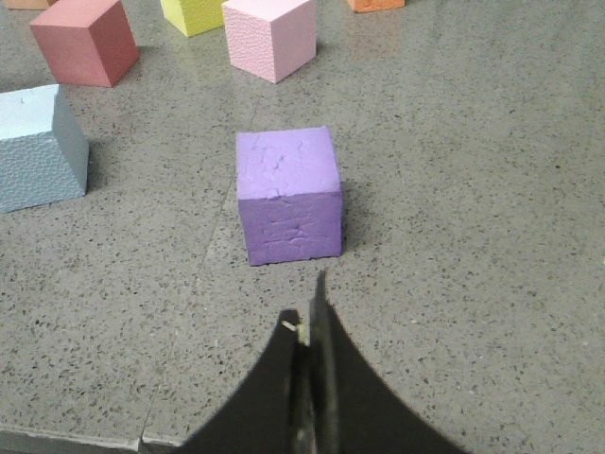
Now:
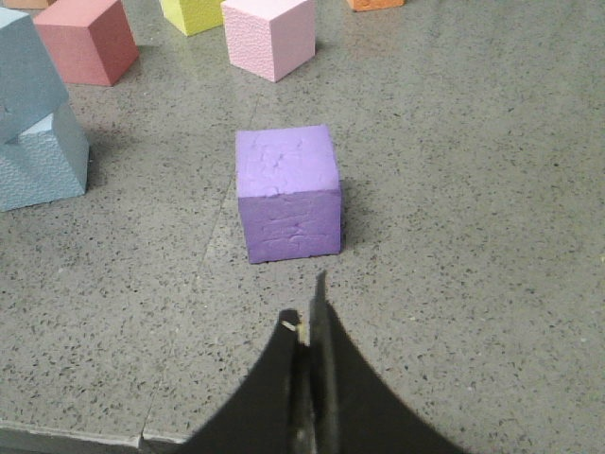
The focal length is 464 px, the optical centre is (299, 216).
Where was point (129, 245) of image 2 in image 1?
[128, 247]
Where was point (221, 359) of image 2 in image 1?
[221, 362]
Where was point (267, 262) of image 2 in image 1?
[267, 264]
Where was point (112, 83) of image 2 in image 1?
[113, 84]
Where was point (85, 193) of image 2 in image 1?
[85, 194]
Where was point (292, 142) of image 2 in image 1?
[293, 144]
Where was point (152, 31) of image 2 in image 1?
[153, 32]
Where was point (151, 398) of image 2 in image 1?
[151, 401]
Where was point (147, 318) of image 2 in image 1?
[147, 320]
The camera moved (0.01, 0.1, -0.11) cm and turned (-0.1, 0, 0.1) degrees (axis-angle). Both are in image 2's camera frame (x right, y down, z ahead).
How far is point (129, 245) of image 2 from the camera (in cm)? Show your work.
In image 1: (128, 247)
Lens distortion: small
Without the rotation = (128, 247) rotated by (0.1, 0, -0.1) degrees = (128, 246)
Parallax in x = 128 - 129 = -1 px, too small to triangulate
Estimated depth ~ 31.2 cm
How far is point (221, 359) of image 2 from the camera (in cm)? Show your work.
In image 1: (221, 362)
Lens distortion: small
Without the rotation = (221, 362) rotated by (0.1, 0, -0.1) degrees = (221, 361)
Parallax in y = 361 - 359 = 2 px, too small to triangulate
Estimated depth ~ 25.3 cm
